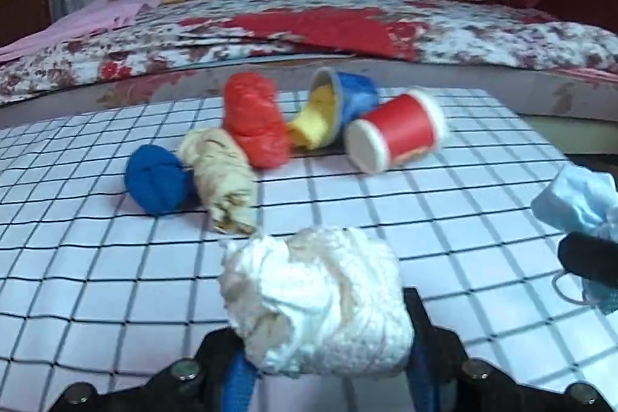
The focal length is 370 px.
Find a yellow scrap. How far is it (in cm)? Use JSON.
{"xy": [313, 128], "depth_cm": 34.7}
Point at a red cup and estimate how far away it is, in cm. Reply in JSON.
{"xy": [399, 137], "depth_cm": 32.0}
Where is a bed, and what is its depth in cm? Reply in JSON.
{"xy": [341, 33], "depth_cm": 57.2}
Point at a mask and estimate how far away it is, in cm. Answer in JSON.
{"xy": [584, 204], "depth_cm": 13.5}
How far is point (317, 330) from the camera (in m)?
0.088
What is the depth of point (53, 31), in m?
0.752
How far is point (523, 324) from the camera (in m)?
0.206
